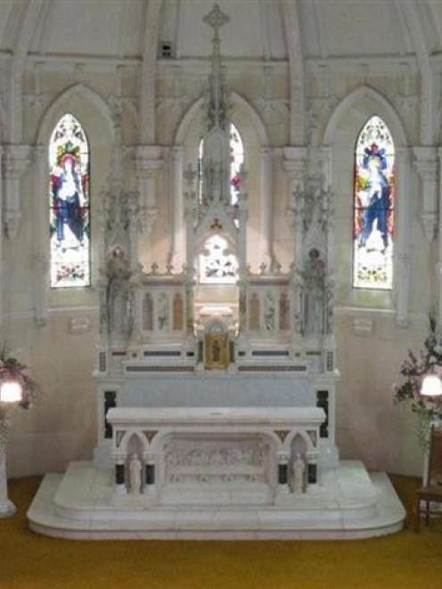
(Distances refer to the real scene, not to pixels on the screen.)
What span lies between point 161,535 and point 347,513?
258 centimetres

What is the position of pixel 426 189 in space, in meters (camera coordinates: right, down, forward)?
(3.19, -1.64, 25.05)

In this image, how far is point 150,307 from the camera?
2436 cm

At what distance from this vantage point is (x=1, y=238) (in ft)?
81.9

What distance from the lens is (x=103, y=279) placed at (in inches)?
949

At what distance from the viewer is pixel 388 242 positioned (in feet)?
85.6

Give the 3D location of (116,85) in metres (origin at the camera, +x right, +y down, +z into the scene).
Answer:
(-1.68, -3.35, 25.89)

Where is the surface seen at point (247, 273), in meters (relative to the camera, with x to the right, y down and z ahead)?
(0.39, -0.32, 24.14)

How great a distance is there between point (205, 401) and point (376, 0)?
678 centimetres

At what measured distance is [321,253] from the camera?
78.9 feet

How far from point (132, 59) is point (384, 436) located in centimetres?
731

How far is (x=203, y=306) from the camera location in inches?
998

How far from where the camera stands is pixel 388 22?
25.1 meters

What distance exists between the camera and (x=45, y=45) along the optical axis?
25281 mm

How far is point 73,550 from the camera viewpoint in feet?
70.8

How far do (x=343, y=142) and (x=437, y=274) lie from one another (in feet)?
9.23

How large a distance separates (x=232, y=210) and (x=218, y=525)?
478 centimetres

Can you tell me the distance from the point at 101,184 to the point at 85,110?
123 centimetres
